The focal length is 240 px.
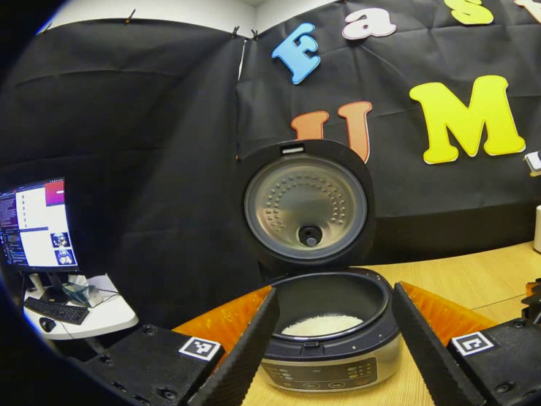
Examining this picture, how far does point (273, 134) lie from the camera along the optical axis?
36.68 inches

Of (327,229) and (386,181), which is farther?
(386,181)

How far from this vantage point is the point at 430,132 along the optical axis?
1.741 ft

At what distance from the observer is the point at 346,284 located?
1.094ft

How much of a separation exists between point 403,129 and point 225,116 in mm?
768

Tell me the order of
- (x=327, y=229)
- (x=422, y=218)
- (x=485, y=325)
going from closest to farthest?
1. (x=485, y=325)
2. (x=327, y=229)
3. (x=422, y=218)

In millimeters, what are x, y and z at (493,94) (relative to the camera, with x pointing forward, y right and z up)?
(353, 606, 359)

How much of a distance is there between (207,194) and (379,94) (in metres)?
0.782

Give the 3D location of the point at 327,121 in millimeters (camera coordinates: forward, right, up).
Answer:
(781, 198, 342)

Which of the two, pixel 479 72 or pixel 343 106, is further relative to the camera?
pixel 343 106

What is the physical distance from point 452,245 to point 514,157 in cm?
37.1

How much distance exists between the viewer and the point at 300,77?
84.1 centimetres

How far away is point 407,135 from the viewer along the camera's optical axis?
0.588 metres

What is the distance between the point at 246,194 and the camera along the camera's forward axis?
0.364 m

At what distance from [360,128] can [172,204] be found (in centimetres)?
75.7

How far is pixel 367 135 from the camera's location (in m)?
0.683

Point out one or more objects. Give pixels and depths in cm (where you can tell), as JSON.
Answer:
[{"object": "monitor", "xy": [35, 225]}, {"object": "rice cooker", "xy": [327, 363], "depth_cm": 16.4}]

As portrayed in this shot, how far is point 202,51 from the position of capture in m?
0.857
